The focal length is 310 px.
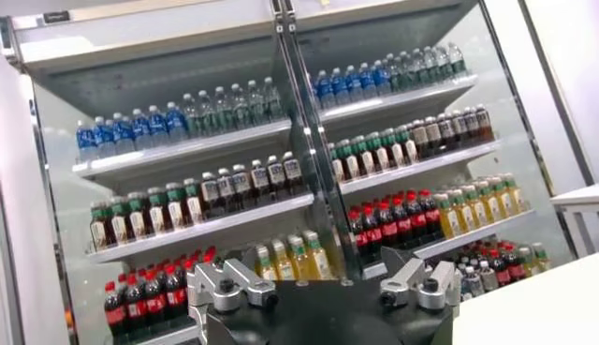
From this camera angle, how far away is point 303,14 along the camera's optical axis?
1.31 metres

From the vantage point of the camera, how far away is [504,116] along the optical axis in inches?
57.12

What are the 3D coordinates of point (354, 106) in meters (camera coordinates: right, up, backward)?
(0.239, 0.318, -1.418)

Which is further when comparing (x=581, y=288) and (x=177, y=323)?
(x=177, y=323)

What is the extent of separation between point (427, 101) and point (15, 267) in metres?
2.32

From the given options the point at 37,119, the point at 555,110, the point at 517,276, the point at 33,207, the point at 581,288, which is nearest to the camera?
the point at 581,288

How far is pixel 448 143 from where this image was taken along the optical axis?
147.9 cm

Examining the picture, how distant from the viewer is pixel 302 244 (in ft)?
4.19

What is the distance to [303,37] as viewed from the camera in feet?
4.60

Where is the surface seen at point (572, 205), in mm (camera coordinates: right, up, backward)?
(1076, -121, -1212)

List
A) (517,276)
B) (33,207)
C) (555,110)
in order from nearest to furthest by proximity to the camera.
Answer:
(517,276), (33,207), (555,110)

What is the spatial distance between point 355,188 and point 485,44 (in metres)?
0.96

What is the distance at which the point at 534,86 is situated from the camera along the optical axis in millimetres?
2265

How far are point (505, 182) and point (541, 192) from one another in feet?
0.47

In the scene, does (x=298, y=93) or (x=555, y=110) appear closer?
(x=298, y=93)

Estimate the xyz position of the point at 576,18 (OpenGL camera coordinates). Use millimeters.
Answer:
(2085, 1194, -2325)

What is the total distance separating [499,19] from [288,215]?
2182 mm

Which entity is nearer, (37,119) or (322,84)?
(37,119)

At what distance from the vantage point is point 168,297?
3.759ft

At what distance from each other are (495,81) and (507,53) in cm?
108.4

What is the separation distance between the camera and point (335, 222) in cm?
118.5

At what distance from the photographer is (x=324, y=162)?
1.22 metres

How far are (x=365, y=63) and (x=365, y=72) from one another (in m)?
0.19
